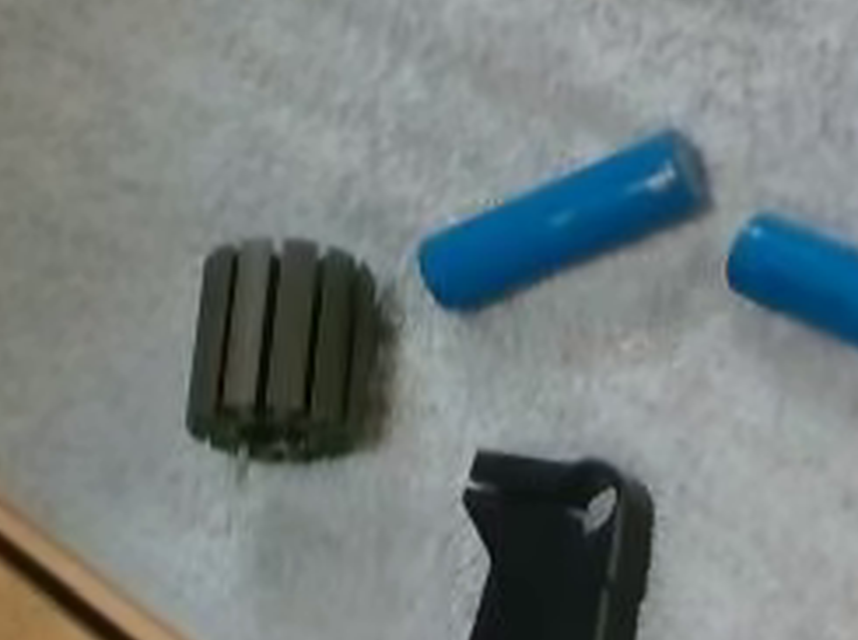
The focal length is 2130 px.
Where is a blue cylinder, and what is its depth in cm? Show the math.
Position in the image: (646, 187)
Endpoints: (425, 286), (703, 161)
Span in pixels = sqrt((703 - 425)^2 + (286 - 161)^2) = 305 px
Actual span ≈ 6.8 cm
Depth = focal length * actual span / span in pixels = 2130 * 6.8 / 305 = 47.5 cm
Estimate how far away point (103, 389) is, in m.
0.542
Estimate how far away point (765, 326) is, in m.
0.448
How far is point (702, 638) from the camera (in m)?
0.432
